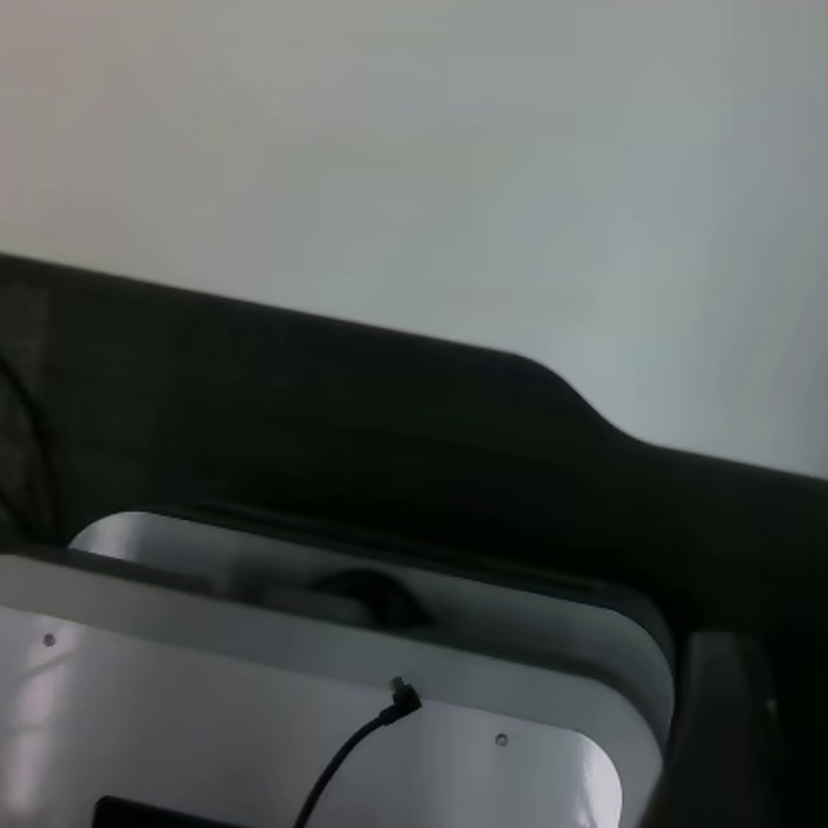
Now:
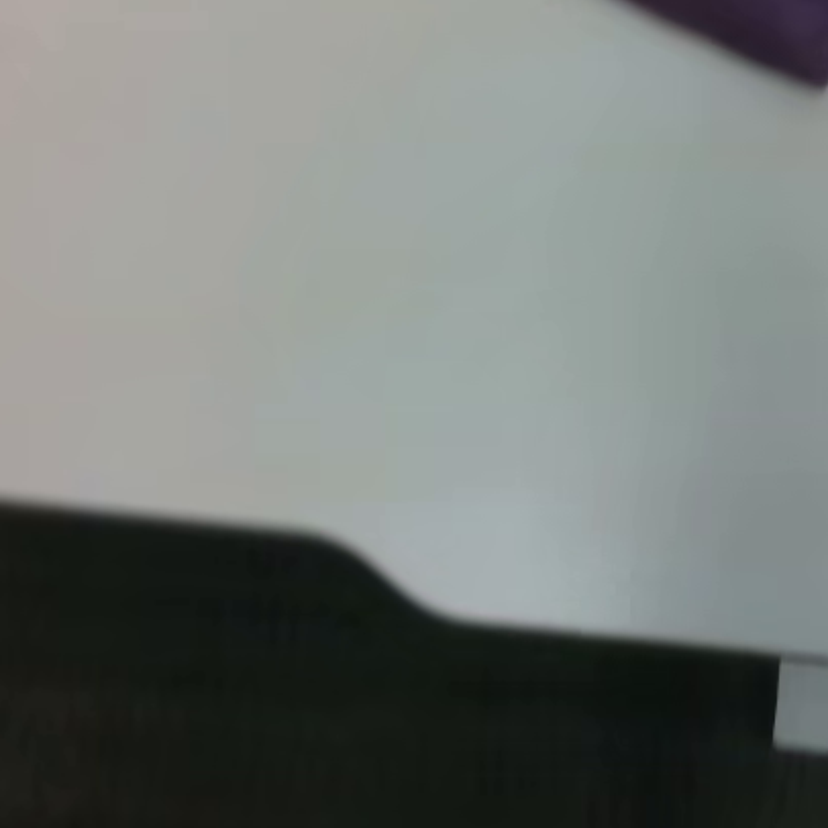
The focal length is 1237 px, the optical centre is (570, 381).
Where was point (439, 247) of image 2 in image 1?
[649, 98]
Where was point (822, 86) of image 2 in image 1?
out of view
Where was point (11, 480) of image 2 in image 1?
[255, 303]
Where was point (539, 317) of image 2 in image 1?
[745, 178]
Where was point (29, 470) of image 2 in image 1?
[270, 295]
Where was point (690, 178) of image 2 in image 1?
out of view
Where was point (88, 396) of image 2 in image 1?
[317, 230]
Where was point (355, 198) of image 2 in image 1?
[567, 40]
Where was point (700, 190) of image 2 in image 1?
out of view
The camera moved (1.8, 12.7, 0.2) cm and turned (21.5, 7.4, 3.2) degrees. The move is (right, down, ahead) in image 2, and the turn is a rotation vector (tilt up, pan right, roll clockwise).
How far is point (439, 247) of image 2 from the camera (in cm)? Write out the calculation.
In image 1: (649, 98)
Lens distortion: small
Without the rotation = (649, 98) rotated by (-21.5, -7.4, -3.2) degrees = (485, 569)
Parallax in y = 569 - 247 = 322 px
Pixels from centre = 569 - 381 = 188 px
Depth = (focal length * move down - pixels from centre * move ahead) / parallax = (1237 * 12.7 - 188 * 0.2) / 322 = (15709.9 - 37.6) / 322 = 15672.3 / 322 = 48.7 cm
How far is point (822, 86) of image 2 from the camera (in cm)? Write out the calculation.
In image 1: out of view, so can't triangulate
Depth ≈ 49.9 cm
